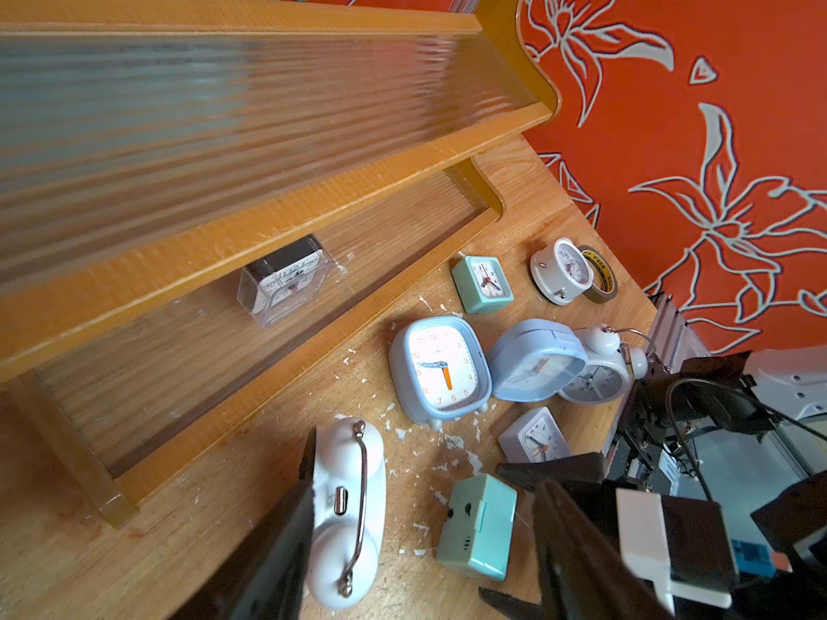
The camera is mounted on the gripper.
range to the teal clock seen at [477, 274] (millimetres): 422
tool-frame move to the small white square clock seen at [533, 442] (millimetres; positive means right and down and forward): [116, 194, 193]
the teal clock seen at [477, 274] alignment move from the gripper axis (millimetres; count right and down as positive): [71, 77]
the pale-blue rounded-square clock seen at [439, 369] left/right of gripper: right
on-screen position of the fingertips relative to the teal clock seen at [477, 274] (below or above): below
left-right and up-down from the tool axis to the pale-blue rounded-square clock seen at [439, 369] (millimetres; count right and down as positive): [20, 119]
